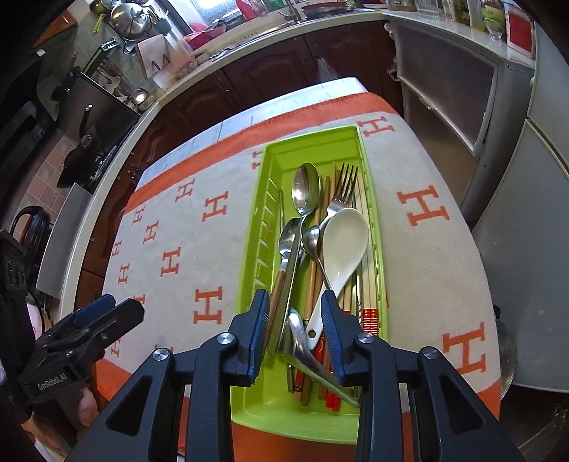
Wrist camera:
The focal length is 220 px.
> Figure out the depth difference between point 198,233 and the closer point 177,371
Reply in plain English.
Relative to point 177,371, point 198,233 is further back by 239 mm.
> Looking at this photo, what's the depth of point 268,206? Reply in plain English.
Along the camera's viewing axis, point 268,206 is 238 mm out.
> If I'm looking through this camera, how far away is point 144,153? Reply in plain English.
The distance from the camera to point 144,153 comes out to 676 mm.
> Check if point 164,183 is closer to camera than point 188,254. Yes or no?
no
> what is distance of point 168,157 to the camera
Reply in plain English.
Seen from the camera, point 168,157 lies at a depth of 512 mm.
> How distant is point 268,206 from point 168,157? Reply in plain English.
The straight-line distance between point 168,157 and point 268,206 is 476 mm.
